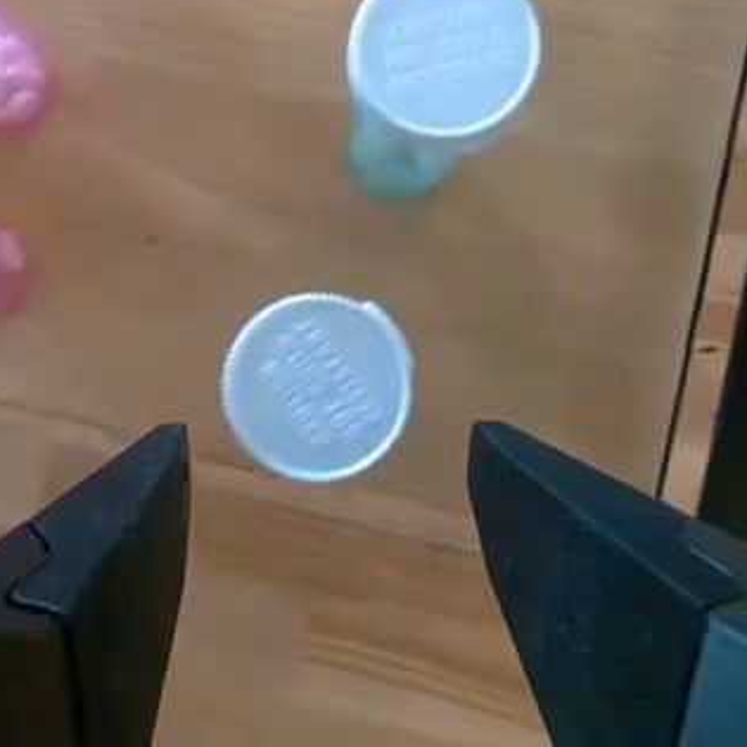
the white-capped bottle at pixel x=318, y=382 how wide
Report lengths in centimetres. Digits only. 2.4
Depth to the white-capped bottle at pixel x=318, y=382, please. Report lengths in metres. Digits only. 0.097
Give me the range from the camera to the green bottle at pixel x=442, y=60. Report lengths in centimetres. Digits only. 10.5
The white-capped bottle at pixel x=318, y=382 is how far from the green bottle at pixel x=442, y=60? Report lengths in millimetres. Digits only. 48
